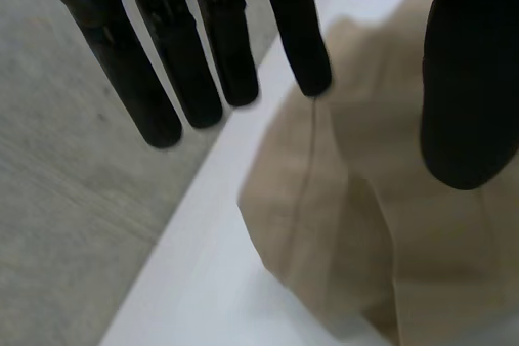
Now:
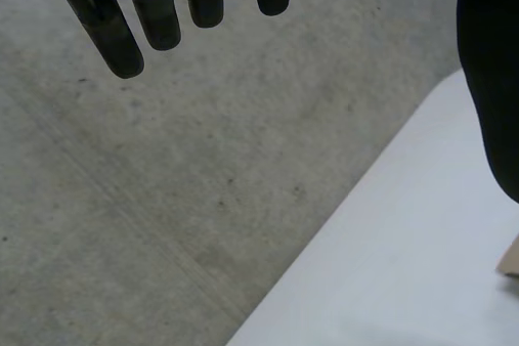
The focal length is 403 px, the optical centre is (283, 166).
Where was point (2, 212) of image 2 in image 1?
out of view
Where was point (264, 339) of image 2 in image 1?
[181, 245]
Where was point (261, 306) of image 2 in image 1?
[174, 220]
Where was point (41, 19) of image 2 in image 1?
out of view
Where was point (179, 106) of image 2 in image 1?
[17, 8]
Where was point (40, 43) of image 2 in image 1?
out of view
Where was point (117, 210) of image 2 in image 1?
out of view
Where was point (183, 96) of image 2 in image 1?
out of view
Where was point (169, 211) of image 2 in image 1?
[36, 135]
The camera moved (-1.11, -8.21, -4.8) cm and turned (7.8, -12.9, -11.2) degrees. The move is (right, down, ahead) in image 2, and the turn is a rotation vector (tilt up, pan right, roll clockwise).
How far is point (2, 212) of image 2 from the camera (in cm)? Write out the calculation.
Match in image 1: out of view, so can't triangulate
Estimated depth ≈ 51.2 cm
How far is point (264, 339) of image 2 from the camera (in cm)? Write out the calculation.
Match in image 1: (181, 245)
Lens distortion: small
Without the rotation = (181, 245) rotated by (-7.8, 12.9, 11.2) degrees = (253, 287)
Shift in y = 287 - 339 = -52 px
Pixels from centre = 287 - 166 = 121 px
Depth = (focal length · move down - pixels from centre · move ahead) / shift = (403 · (-8.21) - 121 · (-4.8)) / (-52) = (-3308.63 - (-580.8)) / (-52) = -2727.83 / (-52) = 52.5 cm
